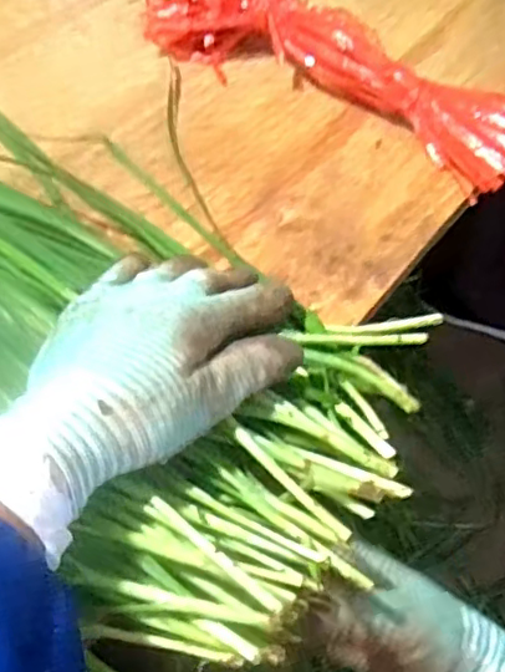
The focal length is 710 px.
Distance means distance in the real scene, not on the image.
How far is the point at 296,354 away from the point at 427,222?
0.178 metres

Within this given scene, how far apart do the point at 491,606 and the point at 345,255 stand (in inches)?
26.94

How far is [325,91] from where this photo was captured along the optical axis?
0.552m

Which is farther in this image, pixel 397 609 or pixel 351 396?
pixel 351 396

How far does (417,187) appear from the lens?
485 millimetres

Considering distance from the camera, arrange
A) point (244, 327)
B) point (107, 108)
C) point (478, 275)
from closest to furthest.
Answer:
1. point (244, 327)
2. point (107, 108)
3. point (478, 275)

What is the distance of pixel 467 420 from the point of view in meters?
1.102

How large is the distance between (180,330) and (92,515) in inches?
3.45

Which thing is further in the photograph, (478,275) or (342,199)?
(478,275)

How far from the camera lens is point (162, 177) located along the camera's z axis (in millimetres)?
486

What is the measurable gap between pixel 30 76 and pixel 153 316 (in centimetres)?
33.6

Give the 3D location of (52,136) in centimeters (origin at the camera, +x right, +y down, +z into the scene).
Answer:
(-13.6, -13.3, 51.3)

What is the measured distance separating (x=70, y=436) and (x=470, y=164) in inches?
13.00

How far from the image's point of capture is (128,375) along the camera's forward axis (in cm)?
28.9

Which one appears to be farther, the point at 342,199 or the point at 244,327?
the point at 342,199

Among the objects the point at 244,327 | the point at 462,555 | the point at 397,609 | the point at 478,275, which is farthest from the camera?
the point at 478,275

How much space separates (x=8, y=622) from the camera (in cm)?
20.9

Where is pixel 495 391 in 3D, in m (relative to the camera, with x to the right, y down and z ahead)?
(0.409, 0.094, 1.174)

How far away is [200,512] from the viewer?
30.5 cm

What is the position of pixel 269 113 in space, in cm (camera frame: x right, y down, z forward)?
(1.3, -15.5, 53.6)

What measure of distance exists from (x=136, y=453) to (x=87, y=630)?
0.073 m

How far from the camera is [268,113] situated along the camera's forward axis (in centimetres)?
53.6

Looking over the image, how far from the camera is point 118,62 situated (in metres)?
0.582
